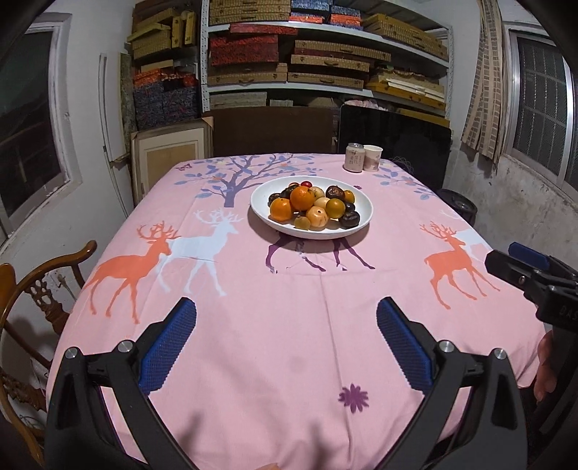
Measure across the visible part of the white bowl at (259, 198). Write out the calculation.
Physical size ≈ 25.1 cm
Edges: (251, 199), (372, 216)
Apparent size = √((372 - 251)² + (216 - 199)²) = 122 px
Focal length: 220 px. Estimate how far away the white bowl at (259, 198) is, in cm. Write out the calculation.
Distance = focal length · physical size / apparent size = 220 · 25.1 / 122 = 45.3 cm
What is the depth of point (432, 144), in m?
1.369
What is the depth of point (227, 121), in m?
1.324
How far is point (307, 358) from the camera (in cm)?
22.5
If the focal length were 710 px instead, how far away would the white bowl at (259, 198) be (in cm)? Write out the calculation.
Distance = focal length · physical size / apparent size = 710 · 25.1 / 122 = 146.1 cm
